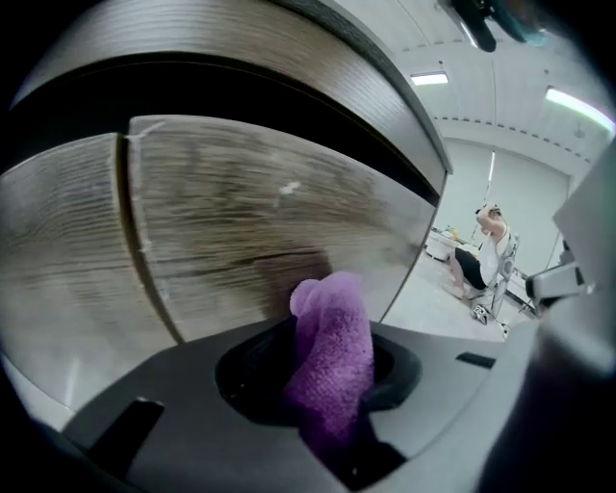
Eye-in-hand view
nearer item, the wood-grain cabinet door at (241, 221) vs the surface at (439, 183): The wood-grain cabinet door at (241, 221).
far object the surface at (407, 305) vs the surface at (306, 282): The surface at (407, 305).
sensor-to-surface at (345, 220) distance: 10.3 centimetres.
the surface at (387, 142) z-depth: 8.8 centimetres.
